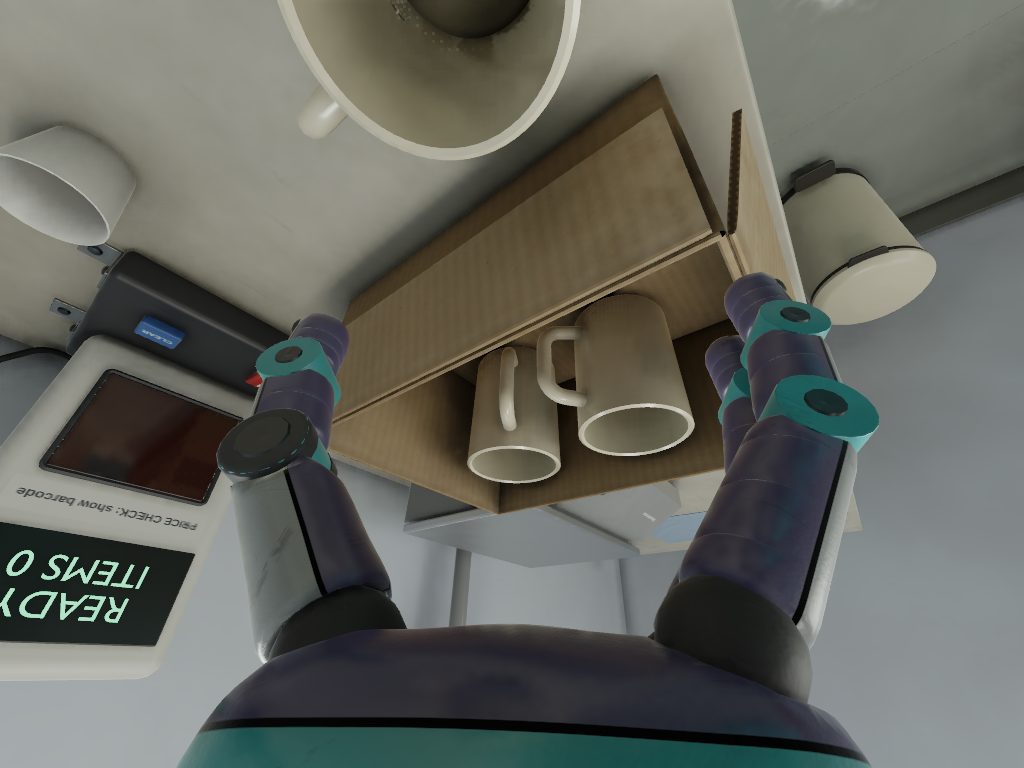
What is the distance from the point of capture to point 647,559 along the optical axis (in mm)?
1249

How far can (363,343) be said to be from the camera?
0.828ft

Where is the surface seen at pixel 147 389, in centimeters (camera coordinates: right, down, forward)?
(-31.2, 0.5, 34.7)

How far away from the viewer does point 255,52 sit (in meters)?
0.204

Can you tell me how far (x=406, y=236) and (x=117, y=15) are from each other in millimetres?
165

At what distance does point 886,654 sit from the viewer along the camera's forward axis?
0.863 meters

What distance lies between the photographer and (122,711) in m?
0.384

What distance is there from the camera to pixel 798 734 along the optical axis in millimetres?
34

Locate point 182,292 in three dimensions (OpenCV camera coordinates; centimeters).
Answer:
(-26.1, -7.3, 32.1)

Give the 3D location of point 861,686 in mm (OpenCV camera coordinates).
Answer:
(745, 645, 864)

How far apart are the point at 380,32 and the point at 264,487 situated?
174 mm

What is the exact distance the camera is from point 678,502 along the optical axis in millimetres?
651

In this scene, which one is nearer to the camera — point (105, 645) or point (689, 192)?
point (689, 192)

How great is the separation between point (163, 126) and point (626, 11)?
26.0cm

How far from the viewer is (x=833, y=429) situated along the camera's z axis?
0.205ft

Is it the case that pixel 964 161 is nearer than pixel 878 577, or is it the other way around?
pixel 878 577

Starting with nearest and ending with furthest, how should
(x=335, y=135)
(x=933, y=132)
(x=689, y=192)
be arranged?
1. (x=689, y=192)
2. (x=335, y=135)
3. (x=933, y=132)

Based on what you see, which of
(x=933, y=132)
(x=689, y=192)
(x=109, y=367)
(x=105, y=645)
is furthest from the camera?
(x=933, y=132)

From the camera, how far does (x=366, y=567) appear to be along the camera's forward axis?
6.1 centimetres

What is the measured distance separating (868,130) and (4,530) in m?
1.651

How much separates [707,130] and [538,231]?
0.131m

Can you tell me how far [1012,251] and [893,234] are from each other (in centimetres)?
39.3

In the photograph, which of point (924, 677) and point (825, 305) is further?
point (825, 305)
